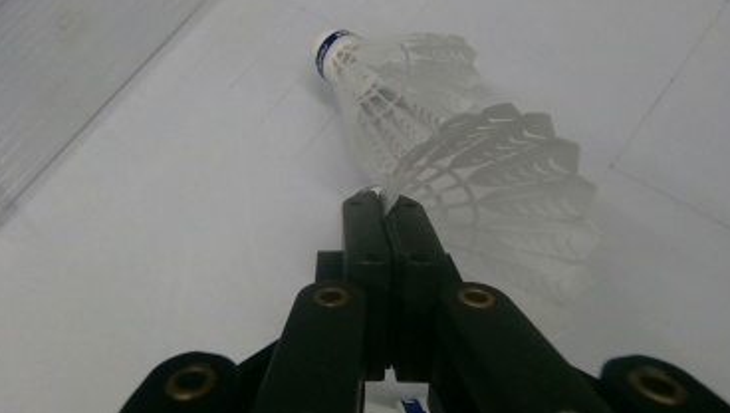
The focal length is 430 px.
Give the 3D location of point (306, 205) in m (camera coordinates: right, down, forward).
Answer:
(-0.028, 0.000, 0.205)

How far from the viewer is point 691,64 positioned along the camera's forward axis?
203mm

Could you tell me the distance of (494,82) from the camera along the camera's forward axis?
213 mm

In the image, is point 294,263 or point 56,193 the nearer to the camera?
point 294,263

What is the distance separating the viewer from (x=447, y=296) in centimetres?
7.5

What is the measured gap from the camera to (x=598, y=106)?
0.202m

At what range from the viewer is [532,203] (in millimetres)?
147

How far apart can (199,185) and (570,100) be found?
0.603 ft

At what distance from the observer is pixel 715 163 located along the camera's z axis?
0.186 m

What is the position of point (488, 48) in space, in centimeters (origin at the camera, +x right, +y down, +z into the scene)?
(6.2, -7.9, 22.1)

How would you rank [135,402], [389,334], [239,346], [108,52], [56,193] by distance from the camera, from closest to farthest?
[135,402]
[389,334]
[239,346]
[56,193]
[108,52]

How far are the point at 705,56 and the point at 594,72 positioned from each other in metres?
0.047

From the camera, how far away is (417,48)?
0.589ft

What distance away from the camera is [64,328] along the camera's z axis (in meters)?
0.199

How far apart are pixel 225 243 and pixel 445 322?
0.507ft

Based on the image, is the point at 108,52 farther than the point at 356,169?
Yes

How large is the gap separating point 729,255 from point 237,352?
20.2 cm

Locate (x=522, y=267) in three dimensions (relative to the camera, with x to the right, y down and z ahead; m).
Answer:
(0.056, 0.022, 0.155)

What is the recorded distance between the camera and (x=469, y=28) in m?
0.227

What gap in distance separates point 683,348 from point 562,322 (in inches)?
1.71

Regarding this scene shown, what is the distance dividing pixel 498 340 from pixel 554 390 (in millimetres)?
11

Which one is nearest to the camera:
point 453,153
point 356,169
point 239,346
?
point 453,153

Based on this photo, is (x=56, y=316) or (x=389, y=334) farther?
(x=56, y=316)
